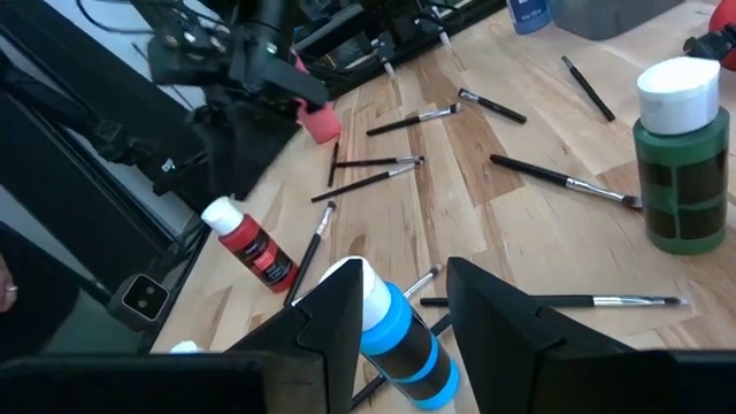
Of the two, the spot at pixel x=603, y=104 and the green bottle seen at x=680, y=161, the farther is the spot at pixel x=603, y=104.
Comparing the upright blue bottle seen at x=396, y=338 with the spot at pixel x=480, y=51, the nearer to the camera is the upright blue bottle seen at x=396, y=338.
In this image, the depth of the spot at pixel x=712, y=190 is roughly 170 millimetres.
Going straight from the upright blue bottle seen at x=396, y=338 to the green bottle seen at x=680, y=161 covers 149 millimetres.
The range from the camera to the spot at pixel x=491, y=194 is 308 millimetres.
